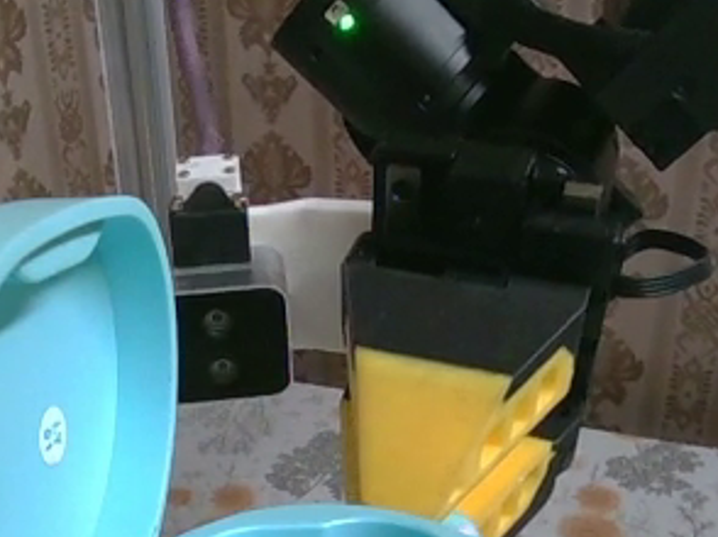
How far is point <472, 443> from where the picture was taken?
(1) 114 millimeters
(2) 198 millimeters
(2) 198 millimeters
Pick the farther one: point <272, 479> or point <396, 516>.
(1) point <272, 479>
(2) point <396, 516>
(1) point <272, 479>
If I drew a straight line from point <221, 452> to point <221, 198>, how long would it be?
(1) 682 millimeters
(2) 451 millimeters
(2) 451 millimeters
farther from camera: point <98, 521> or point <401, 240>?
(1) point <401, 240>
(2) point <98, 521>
(1) point <401, 240>
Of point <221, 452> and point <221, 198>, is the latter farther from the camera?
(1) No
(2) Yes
(1) No
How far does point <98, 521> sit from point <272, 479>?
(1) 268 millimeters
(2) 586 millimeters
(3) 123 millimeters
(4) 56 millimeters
(2) 586 millimeters
